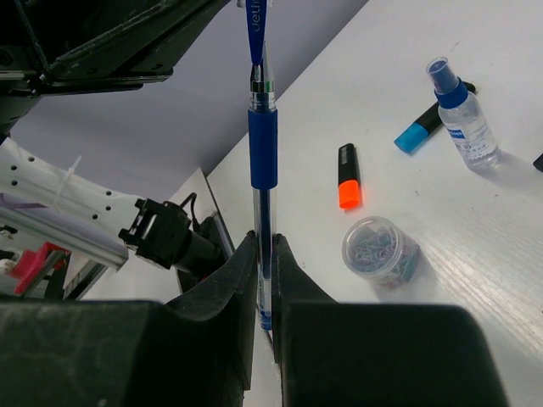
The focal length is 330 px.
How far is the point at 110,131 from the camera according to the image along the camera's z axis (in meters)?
0.67

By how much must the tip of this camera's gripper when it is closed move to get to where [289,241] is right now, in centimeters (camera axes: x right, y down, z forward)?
(2.1, 3.6, 31.2)

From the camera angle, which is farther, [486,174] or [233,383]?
[486,174]

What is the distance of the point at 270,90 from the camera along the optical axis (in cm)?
11.3

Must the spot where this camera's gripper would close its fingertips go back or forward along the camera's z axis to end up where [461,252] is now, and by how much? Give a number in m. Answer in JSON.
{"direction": "forward", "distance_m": 0.154}

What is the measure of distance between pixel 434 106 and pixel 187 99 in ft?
1.61

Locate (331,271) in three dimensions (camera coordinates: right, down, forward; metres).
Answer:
(0.061, 0.082, 0.389)

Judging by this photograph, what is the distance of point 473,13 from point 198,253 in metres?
0.52

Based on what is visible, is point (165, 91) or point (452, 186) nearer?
point (452, 186)

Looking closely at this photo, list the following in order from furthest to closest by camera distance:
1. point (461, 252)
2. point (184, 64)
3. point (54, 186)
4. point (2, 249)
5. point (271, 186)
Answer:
point (2, 249)
point (184, 64)
point (54, 186)
point (461, 252)
point (271, 186)

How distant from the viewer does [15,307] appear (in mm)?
34

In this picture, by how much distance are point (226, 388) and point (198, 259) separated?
0.46 m

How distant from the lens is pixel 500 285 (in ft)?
0.88

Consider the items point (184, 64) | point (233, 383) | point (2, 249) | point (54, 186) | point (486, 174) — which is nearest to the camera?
point (233, 383)

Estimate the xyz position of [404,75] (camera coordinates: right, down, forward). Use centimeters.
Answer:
(18.2, -18.3, 48.1)

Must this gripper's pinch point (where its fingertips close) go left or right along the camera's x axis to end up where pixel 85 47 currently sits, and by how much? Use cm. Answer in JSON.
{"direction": "left", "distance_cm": 5.8}

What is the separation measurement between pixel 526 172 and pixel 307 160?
29.3 centimetres

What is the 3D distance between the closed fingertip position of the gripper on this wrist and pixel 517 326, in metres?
0.22

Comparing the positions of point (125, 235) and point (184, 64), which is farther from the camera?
point (184, 64)

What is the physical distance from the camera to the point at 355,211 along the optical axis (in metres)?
0.41

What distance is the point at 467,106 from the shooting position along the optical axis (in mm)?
277

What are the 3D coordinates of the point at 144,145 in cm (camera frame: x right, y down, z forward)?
(-28.7, -11.9, 70.9)

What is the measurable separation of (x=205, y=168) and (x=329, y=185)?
0.40 meters

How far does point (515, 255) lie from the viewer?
0.897ft

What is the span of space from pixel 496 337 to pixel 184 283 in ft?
1.51

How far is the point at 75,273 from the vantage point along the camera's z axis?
3.332ft

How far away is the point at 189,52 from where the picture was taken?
2.126 feet
